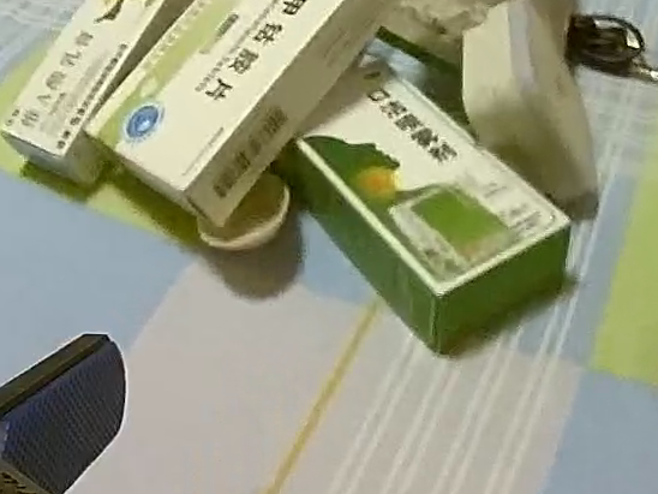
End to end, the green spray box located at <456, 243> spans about 10.2 cm.
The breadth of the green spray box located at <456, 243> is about 6.1 cm.
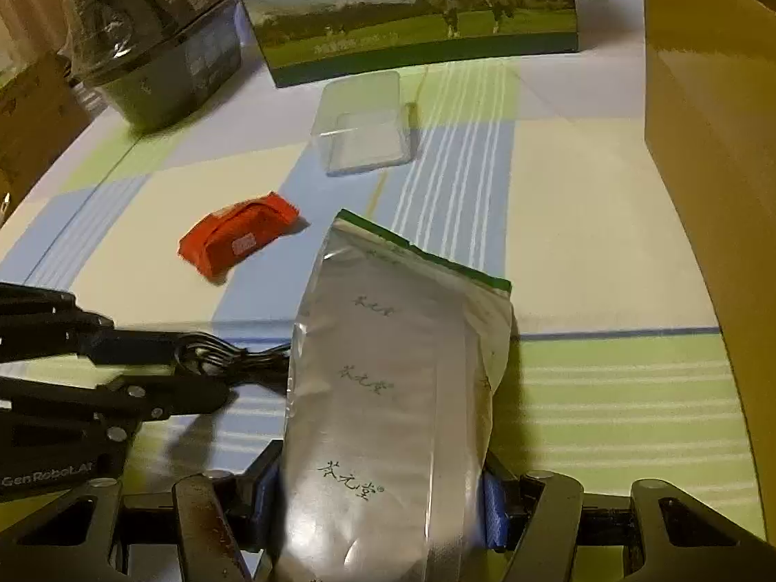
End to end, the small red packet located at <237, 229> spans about 6.3 cm.
